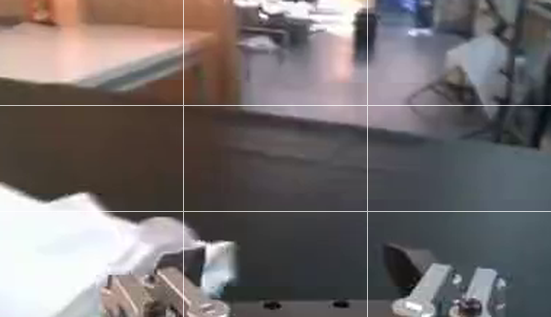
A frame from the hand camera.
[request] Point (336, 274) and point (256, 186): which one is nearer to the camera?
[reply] point (336, 274)
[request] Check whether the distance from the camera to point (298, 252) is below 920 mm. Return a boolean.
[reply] True
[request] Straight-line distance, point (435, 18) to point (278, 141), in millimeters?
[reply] 6195
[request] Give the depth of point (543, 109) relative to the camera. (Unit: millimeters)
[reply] 2095
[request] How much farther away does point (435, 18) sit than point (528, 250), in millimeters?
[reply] 5743
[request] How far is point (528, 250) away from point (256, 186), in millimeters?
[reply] 241
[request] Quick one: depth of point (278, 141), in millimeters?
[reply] 567
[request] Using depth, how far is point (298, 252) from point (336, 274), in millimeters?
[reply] 37
